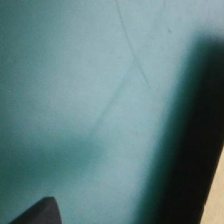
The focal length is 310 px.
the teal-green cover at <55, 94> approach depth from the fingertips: 9 centimeters.
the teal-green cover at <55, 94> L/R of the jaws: Left.
